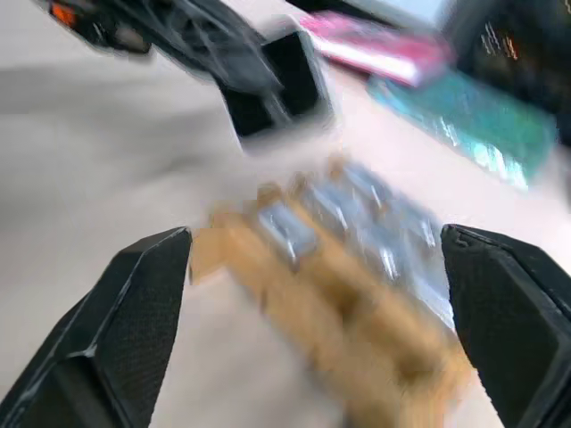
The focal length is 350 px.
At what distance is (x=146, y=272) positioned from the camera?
0.073m

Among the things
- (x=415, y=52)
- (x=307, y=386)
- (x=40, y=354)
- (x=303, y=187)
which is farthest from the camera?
(x=415, y=52)

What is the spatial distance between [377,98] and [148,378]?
50.0 cm

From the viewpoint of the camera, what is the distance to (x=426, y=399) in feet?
0.565

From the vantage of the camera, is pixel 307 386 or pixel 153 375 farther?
pixel 307 386

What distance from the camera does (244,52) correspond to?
13.7 centimetres

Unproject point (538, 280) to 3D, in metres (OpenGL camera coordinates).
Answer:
(0.048, -0.013, -0.065)

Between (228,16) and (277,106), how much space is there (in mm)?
38

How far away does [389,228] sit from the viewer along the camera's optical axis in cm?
25.3

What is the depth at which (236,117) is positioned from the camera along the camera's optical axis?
5.96 inches

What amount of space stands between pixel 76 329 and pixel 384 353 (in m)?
0.172

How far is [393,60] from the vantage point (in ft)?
1.582

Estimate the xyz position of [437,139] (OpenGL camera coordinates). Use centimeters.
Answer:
(20.5, 9.6, -45.8)

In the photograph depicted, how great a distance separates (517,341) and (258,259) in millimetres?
166

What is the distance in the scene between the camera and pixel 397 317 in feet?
0.662

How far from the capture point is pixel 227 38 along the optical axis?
5.31 inches

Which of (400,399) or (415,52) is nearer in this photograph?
(400,399)

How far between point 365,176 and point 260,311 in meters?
0.139

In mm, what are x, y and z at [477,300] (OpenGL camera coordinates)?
(45, -20, -79)

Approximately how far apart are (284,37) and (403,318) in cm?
16.1

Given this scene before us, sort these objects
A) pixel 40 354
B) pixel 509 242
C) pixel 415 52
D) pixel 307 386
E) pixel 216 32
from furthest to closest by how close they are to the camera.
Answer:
pixel 415 52, pixel 307 386, pixel 216 32, pixel 509 242, pixel 40 354

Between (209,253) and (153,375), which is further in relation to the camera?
(209,253)

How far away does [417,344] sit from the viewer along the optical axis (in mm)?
192
